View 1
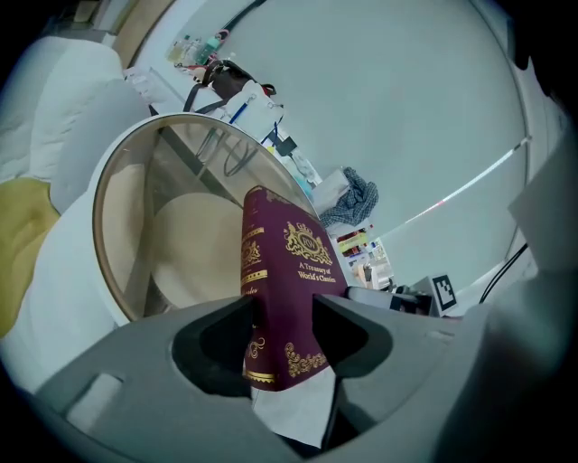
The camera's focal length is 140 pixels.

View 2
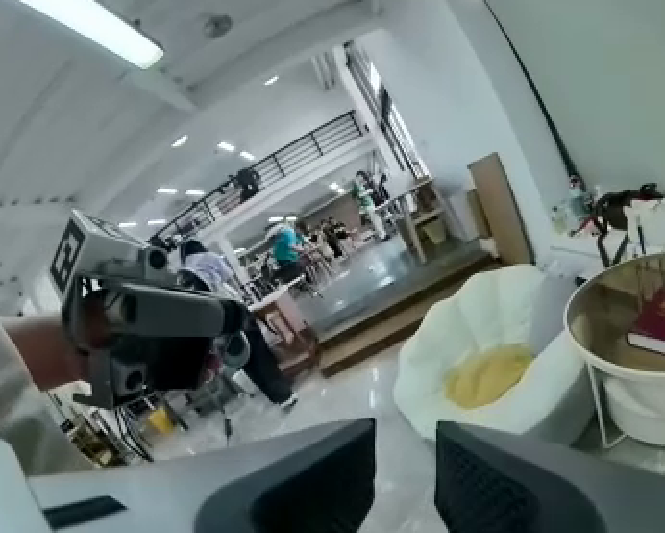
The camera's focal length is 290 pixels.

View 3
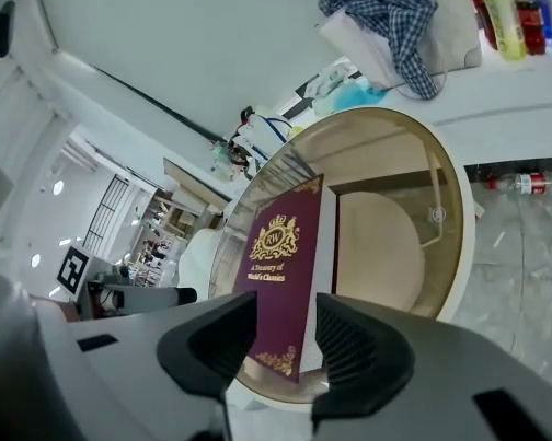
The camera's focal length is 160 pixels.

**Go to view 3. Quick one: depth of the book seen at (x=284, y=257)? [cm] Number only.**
19.2

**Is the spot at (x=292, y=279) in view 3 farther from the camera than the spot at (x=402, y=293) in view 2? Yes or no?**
No

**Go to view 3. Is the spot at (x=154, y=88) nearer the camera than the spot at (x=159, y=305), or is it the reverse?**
spot at (x=159, y=305)

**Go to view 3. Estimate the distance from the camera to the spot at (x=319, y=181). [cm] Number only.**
20.4

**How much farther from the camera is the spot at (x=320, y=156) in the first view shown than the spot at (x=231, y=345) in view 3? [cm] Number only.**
64.6

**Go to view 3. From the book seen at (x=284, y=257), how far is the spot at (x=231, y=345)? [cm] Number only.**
12.4

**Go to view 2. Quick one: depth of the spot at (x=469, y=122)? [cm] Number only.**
197.7

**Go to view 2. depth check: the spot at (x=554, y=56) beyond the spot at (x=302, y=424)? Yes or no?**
No

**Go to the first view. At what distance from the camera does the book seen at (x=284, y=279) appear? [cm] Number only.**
11.2

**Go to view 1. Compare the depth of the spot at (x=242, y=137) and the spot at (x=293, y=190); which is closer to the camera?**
spot at (x=242, y=137)

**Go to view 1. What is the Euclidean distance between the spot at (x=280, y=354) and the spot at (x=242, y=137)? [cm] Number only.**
52.3

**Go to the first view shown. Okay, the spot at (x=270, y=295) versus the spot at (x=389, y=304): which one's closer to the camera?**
spot at (x=270, y=295)

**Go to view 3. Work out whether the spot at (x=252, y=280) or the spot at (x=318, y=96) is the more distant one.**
spot at (x=318, y=96)

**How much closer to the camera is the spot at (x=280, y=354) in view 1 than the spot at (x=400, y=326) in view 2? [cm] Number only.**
234.4

